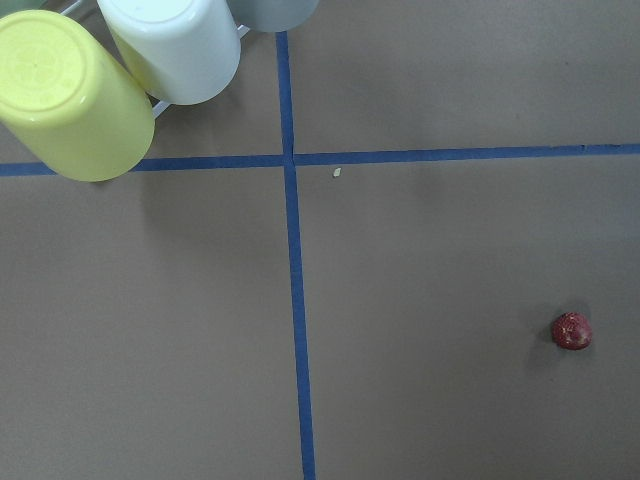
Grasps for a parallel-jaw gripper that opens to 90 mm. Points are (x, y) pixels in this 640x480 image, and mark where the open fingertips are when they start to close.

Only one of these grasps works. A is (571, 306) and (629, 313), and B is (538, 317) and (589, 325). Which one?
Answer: B

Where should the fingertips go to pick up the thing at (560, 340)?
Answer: [[559, 360], [567, 299]]

